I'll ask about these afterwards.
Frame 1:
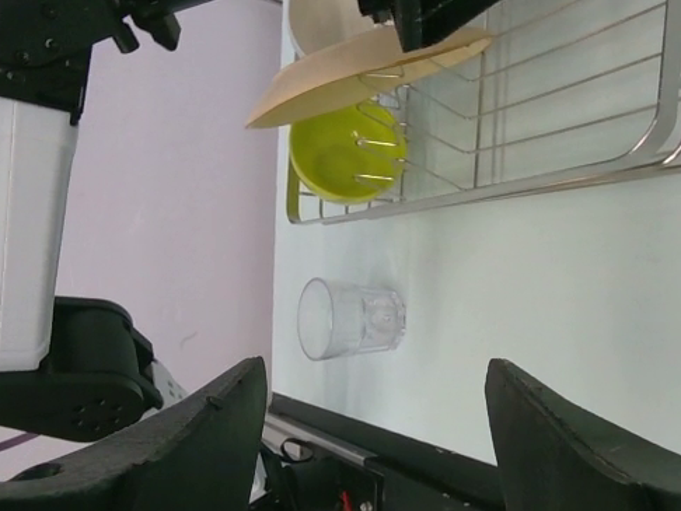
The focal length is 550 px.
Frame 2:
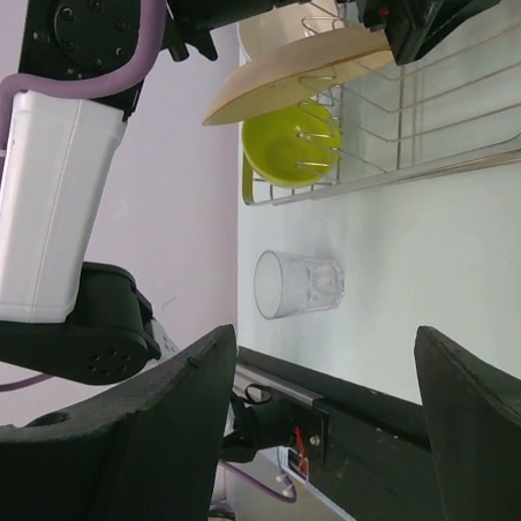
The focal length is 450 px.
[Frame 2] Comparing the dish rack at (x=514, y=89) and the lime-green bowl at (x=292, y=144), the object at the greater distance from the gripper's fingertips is the lime-green bowl.
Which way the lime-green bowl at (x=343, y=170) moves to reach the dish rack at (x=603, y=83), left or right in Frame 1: right.
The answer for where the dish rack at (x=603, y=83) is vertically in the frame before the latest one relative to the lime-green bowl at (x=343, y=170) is up.
